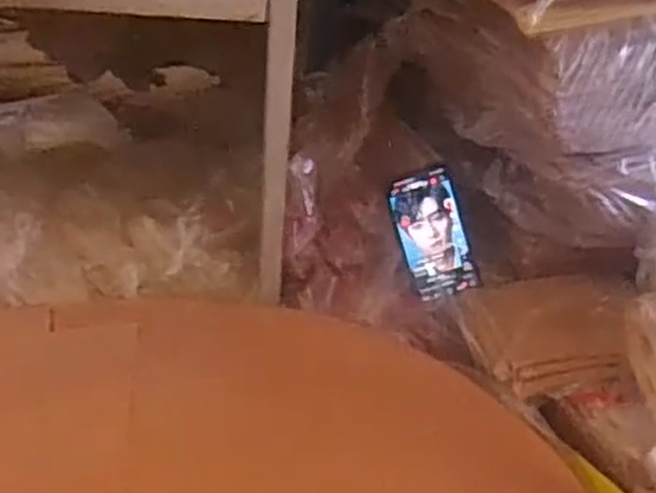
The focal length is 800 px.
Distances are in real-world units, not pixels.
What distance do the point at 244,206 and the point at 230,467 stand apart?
1.214 feet

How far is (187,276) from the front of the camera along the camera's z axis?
2.967ft

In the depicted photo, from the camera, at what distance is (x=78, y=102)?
3.820 ft

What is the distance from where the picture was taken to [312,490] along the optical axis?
64.2 centimetres

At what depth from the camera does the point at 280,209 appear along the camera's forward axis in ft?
2.623

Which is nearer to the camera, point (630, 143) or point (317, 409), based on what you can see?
point (317, 409)

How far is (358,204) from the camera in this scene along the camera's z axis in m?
0.886

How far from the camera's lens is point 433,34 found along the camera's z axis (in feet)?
3.013

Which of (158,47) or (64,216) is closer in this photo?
(64,216)

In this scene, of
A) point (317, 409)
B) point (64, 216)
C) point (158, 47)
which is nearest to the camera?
point (317, 409)

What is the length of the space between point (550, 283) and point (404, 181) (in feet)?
0.643

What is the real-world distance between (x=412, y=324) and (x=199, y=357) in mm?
222

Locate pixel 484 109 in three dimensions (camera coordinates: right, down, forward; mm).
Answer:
(169, -148, 858)

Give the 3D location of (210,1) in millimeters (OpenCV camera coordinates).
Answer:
(-103, -213, 703)

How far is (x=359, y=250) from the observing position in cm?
88.2

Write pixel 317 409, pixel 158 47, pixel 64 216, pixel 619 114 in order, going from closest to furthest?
pixel 317 409
pixel 619 114
pixel 64 216
pixel 158 47

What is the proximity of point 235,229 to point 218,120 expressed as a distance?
0.945 feet

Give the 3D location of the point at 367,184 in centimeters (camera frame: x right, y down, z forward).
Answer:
(4.5, -7.0, 89.8)

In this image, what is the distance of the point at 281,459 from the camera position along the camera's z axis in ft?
2.175

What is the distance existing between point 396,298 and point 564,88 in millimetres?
270

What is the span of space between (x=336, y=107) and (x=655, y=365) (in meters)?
0.421

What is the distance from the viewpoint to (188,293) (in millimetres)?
905

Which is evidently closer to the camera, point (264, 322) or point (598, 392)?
point (598, 392)
